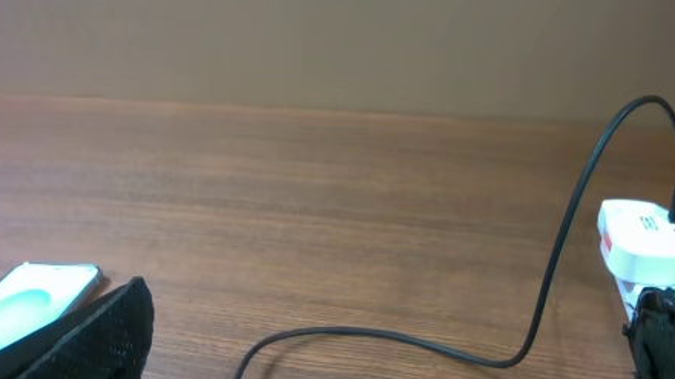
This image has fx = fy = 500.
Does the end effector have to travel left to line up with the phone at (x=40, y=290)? Yes
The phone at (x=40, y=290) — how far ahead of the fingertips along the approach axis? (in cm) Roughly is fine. Roughly 19 centimetres
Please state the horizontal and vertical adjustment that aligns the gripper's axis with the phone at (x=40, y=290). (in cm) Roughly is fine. Left by 25 centimetres, down by 18 centimetres
